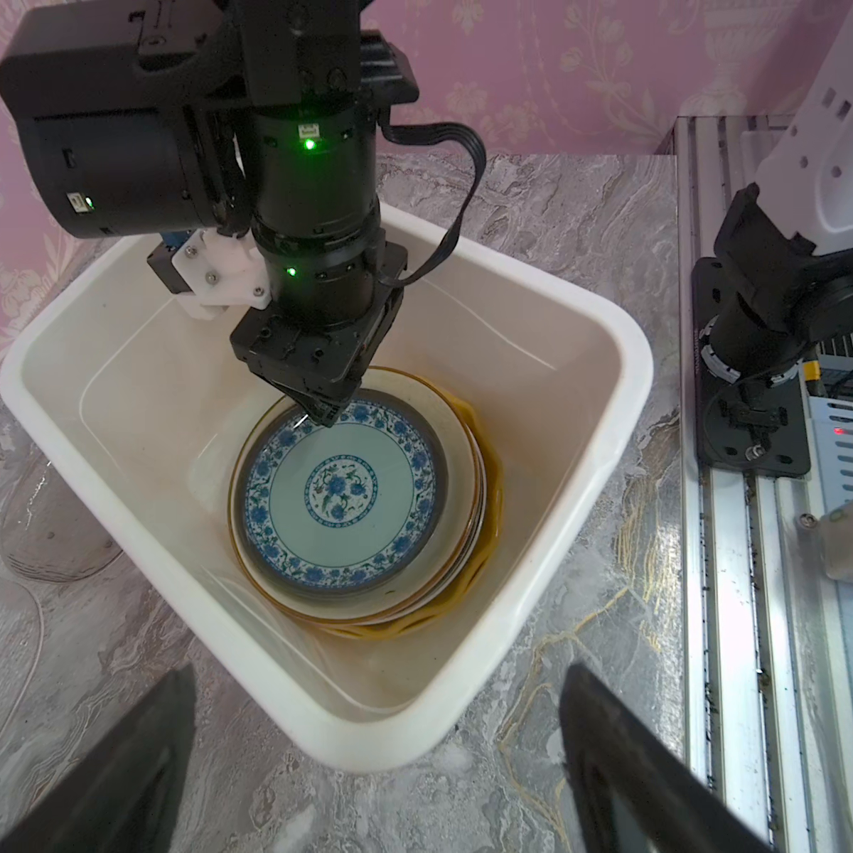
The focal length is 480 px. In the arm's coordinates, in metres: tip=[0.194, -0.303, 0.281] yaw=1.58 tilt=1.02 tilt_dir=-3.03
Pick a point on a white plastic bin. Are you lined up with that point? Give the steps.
White plastic bin: at (357, 741)
Where the gripper would land, going straight down: (419, 706)
Gap right in the image ≈ -0.023 m
Gap up in the image ≈ -0.010 m
Image right, in the arm's axes = (cos(yaw), sin(yaw)) = (cos(1.58), sin(1.58)) = (-0.009, 1.000)
Image up, in the arm's axes = (-sin(yaw), cos(yaw)) = (-1.000, -0.009)
Move = gap right × image right + gap up × image up = -0.023 × (-0.009, 1.000) + (-0.010) × (-1.000, -0.009) = (0.010, -0.023) m
Target = tip + move = (0.194, -0.303) + (0.010, -0.023) = (0.204, -0.326) m
Length of the move = √(0.010² + (-0.023)²) = 0.025 m
Lined up (within 0.02 m)? 0.025 ≥ 0.02, so no
